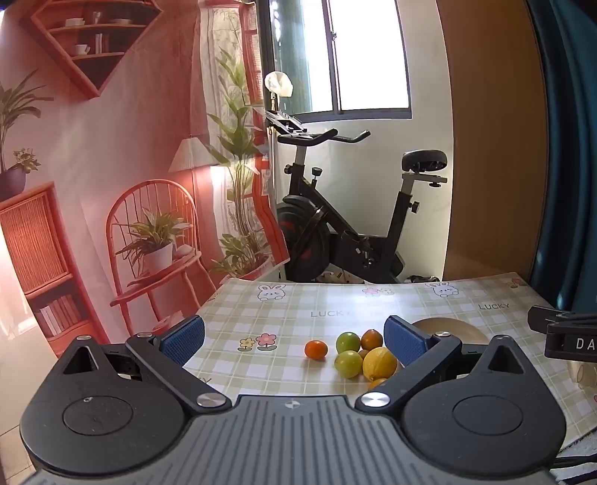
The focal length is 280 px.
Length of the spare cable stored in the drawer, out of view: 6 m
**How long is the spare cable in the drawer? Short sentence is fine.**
The spare cable is 6 m long.

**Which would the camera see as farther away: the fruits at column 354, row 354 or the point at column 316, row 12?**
Of the fruits at column 354, row 354 and the point at column 316, row 12, the more distant from the viewpoint is the point at column 316, row 12.

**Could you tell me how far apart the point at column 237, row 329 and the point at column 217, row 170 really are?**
In the real scene, the point at column 237, row 329 and the point at column 217, row 170 are separated by 772 millimetres, point to point.

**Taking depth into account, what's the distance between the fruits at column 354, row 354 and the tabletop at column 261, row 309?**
Taking depth into account, the fruits at column 354, row 354 and the tabletop at column 261, row 309 are 284 millimetres apart.

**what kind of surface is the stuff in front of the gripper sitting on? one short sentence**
It's sitting on a table covered with a pale checked cloth.

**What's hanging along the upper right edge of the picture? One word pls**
Curtain

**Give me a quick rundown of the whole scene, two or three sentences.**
A black gripper with blue pads faces a table covered in a checked cloth, with a small group of round fruits on it. Behind the table there's a black exercise bike under a window, with a reddish-pink wall mural of a chair and plants on the left. A dark teal curtain hangs on the right.

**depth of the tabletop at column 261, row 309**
From where the picture was taken, the tabletop at column 261, row 309 is about 650 millimetres away.

